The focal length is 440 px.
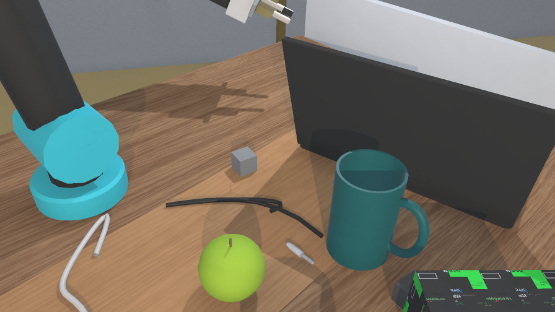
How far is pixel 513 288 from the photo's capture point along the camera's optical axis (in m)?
0.379

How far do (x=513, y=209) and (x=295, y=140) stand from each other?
312mm

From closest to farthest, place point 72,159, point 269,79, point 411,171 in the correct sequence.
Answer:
point 72,159 → point 411,171 → point 269,79

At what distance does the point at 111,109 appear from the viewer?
753 millimetres

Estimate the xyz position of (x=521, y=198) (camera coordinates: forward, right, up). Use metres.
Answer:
(0.491, 0.269, -0.047)

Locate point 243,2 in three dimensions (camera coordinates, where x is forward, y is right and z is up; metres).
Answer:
(0.668, -0.052, 0.231)

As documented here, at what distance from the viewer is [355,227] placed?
1.477ft

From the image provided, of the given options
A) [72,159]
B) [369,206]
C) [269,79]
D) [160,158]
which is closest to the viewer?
[369,206]

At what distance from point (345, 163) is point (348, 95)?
0.097 m

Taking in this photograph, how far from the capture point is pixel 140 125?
2.343 feet

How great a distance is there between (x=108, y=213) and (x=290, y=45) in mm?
303

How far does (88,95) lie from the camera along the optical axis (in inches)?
106.73

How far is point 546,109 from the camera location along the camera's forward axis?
1.316 ft

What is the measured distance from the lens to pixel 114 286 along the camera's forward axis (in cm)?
46.0

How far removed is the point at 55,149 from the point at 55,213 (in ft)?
0.311

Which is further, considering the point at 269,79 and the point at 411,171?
the point at 269,79

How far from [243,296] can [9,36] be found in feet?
1.075

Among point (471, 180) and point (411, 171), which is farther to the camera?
point (411, 171)

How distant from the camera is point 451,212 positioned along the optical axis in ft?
1.859

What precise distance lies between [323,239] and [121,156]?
323mm

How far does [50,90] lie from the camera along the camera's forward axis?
0.458m

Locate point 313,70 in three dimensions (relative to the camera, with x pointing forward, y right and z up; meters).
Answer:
(0.532, 0.043, 0.103)

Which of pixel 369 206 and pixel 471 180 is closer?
pixel 369 206
